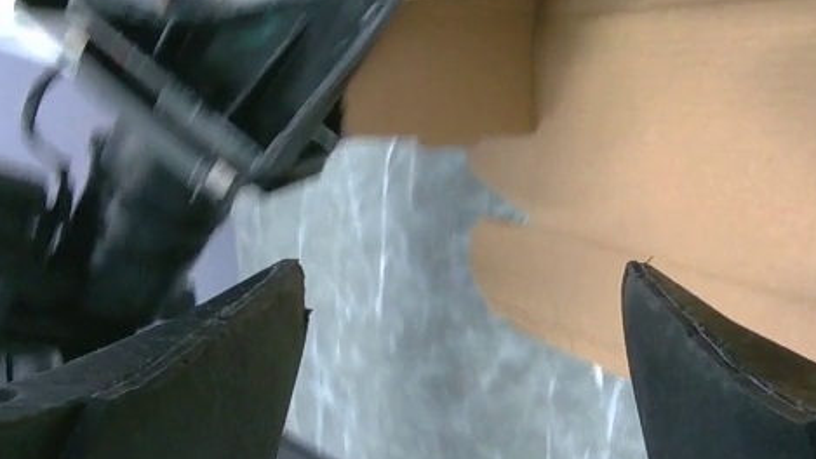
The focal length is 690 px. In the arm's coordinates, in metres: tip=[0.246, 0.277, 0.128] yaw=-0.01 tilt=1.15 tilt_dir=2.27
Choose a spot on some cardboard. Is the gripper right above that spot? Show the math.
Cardboard: at (714, 21)
Going straight down, the gripper lands at: (777, 232)
Offset right in the picture ~ -0.026 m
Offset up in the picture ~ 0.068 m
Picture right, in the arm's axes = (cos(yaw), sin(yaw)) = (cos(-0.01), sin(-0.01)) = (1.000, -0.010)
Picture up, in the arm's axes = (-sin(yaw), cos(yaw)) = (0.010, 1.000)
Move = offset right * picture right + offset up * picture up = -0.026 * (1.000, -0.010) + 0.068 * (0.010, 1.000) = (-0.025, 0.068) m
New position = tip + move = (0.246, 0.277) + (-0.025, 0.068) = (0.221, 0.345) m
Distance to move = sqrt((-0.025)**2 + 0.068**2) = 0.072 m
Lined up (within 0.02 m)? 0.072 >= 0.02, so no
